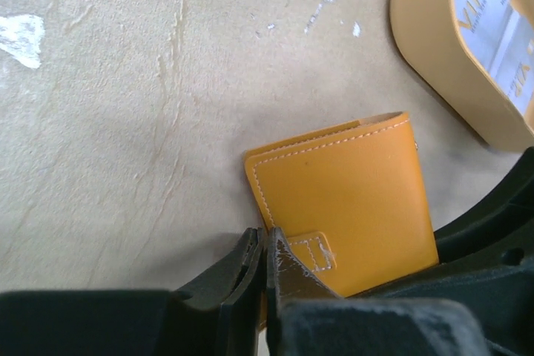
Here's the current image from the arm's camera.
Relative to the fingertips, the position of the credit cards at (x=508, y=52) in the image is higher.
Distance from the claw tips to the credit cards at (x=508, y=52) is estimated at 0.22 metres.
